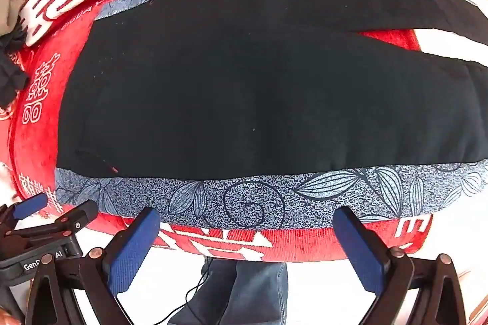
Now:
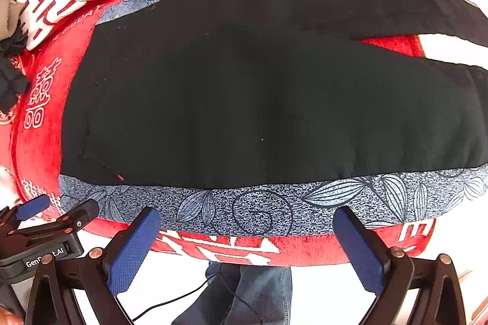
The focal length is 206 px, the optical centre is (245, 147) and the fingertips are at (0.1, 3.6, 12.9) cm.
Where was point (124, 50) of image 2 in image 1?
[121, 44]
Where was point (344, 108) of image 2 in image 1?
[337, 100]
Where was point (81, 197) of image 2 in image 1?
[76, 190]
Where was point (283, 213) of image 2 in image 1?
[274, 205]
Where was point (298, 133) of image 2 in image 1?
[290, 125]
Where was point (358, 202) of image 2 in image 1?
[352, 195]
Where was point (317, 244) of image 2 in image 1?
[311, 239]
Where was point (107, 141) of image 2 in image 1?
[103, 134]
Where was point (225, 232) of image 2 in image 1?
[217, 225]
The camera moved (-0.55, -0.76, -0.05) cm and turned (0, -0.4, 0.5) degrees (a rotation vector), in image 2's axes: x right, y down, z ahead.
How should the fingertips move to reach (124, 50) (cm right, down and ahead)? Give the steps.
Match in image 1: (121, 44)
Lens distortion: too large to triangulate
Depth: about 23.0 cm
Right of the camera: about -17.2 cm
Down from the camera: about -13.8 cm
Offset = (right, down, depth) - fingertips = (-17.2, -13.8, 23.0) - (0.1, 3.6, 12.9) = (-17.3, -17.4, 10.1) cm
Between the fingers? no
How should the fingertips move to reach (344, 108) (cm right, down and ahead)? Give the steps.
Match in image 1: (337, 100)
Lens distortion: too large to triangulate
Depth: about 16.0 cm
Right of the camera: about 8.4 cm
Down from the camera: about -3.4 cm
Offset = (right, down, depth) - fingertips = (8.4, -3.4, 16.0) - (0.1, 3.6, 12.9) = (8.3, -7.0, 3.1) cm
Between the fingers? no
